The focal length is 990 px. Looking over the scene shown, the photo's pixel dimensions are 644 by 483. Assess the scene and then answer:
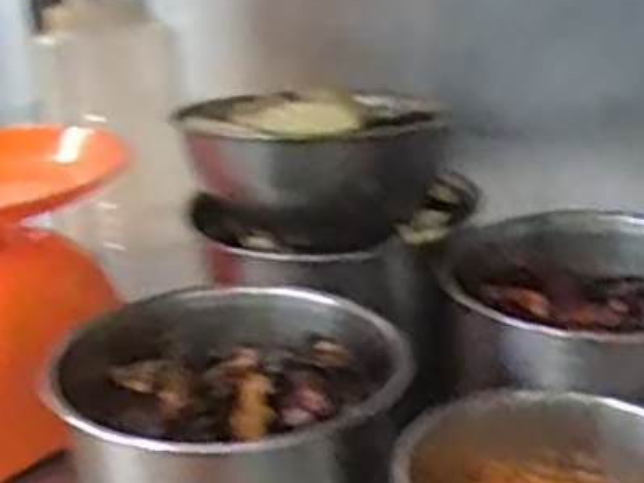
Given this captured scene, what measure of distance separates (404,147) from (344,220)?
0.054 meters

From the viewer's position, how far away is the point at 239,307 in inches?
19.54

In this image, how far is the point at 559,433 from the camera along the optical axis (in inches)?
16.10

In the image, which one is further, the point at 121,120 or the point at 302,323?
the point at 121,120

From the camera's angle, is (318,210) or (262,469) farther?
(318,210)

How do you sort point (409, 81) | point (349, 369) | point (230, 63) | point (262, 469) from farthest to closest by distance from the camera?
point (230, 63) > point (409, 81) > point (349, 369) > point (262, 469)

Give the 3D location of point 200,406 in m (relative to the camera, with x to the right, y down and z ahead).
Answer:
(-0.054, 0.073, 0.435)

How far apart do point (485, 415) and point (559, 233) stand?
0.659ft

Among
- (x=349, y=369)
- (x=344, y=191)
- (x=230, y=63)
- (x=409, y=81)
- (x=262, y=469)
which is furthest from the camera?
(x=230, y=63)

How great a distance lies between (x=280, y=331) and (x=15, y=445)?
0.500 feet

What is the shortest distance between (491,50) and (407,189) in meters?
0.117

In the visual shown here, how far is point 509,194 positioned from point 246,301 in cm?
22.1

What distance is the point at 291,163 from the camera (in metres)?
0.528

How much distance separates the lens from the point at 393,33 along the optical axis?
0.663 meters

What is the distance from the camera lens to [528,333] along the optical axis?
47.5cm

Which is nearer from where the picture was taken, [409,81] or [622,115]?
[622,115]

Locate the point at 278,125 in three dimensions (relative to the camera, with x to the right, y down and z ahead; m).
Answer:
(-0.022, -0.060, 0.507)

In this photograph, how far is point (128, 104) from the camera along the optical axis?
71.4cm

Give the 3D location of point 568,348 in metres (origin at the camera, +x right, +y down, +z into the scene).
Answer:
(0.116, 0.050, 0.474)

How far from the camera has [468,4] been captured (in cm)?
61.0

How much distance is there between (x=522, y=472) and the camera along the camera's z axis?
41.8cm

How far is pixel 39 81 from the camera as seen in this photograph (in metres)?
0.763

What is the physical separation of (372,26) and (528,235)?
194 mm
